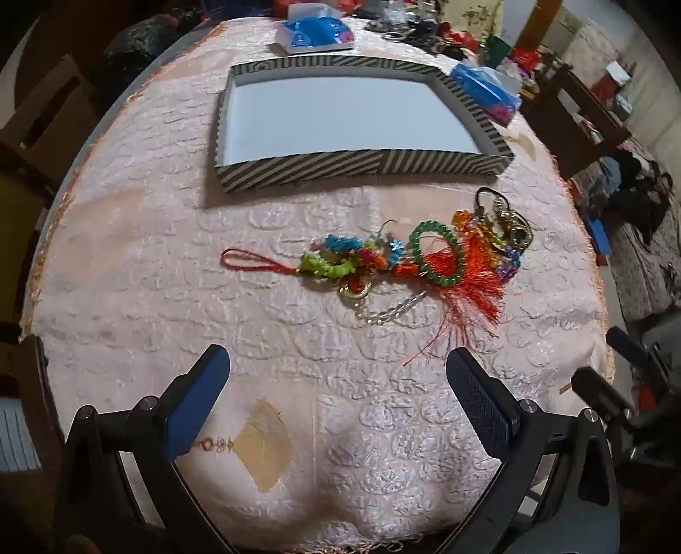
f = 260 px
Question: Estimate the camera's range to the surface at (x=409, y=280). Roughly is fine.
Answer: 210 mm

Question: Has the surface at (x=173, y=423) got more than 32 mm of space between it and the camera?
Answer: yes

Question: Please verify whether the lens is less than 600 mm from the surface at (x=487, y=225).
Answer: yes

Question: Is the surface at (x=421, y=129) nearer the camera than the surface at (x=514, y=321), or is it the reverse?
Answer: the surface at (x=514, y=321)

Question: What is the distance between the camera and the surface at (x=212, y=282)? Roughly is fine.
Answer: 192 mm

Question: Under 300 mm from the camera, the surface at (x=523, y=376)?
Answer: yes

